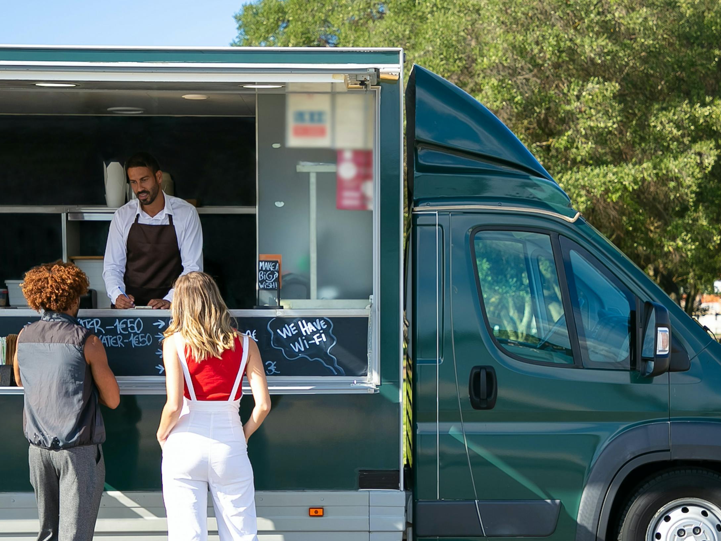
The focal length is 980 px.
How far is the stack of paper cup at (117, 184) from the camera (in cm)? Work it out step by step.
Edge pixels: (114, 161), (117, 207)
Physical span: about 33.0 cm
Span in pixels = sqrt((117 - 114)^2 + (207 - 161)^2) = 46 px
Distance = focal length * physical span / span in pixels = 980 * 33.0 / 46 = 703.0 cm
